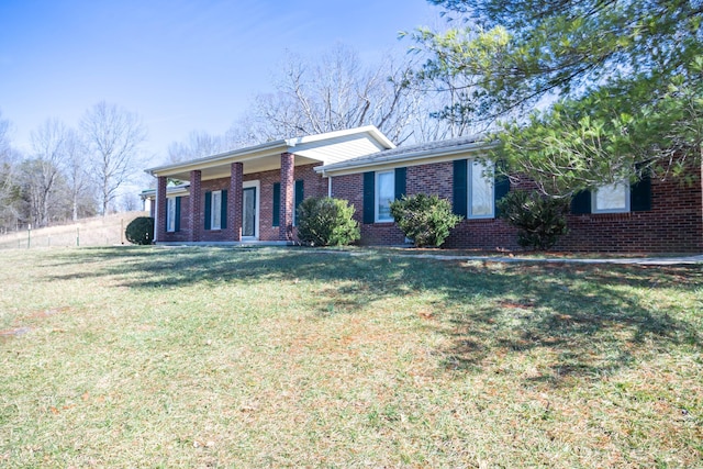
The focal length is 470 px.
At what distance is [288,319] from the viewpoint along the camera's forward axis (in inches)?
194

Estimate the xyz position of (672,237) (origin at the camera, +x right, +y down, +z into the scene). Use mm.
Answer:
(6298, 65, 9227)

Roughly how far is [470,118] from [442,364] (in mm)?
4574

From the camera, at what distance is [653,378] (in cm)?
335

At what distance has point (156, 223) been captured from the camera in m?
18.6

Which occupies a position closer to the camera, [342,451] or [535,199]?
[342,451]

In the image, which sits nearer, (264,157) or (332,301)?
(332,301)

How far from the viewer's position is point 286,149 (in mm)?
14125

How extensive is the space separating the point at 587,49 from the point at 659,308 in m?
3.04

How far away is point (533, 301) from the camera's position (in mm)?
5195

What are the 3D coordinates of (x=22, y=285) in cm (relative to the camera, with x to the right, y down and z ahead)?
(-508, 78, 727)

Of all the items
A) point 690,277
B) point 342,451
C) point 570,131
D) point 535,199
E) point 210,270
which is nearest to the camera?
point 342,451

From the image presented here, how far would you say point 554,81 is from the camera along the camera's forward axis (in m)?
6.39

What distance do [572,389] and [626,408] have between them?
0.34m

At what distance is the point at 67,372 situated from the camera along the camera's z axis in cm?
385

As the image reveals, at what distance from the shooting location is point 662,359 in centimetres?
362

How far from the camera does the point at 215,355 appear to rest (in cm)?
406

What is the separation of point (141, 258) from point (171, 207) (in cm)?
1310

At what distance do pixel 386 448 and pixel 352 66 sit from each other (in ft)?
104

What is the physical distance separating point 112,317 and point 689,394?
530 cm

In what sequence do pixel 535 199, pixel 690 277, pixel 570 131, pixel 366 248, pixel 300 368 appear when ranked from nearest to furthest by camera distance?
pixel 300 368
pixel 570 131
pixel 690 277
pixel 535 199
pixel 366 248

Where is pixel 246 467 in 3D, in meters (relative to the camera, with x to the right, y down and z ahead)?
(-0.60, 1.32, 2.68)

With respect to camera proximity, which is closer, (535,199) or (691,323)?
(691,323)
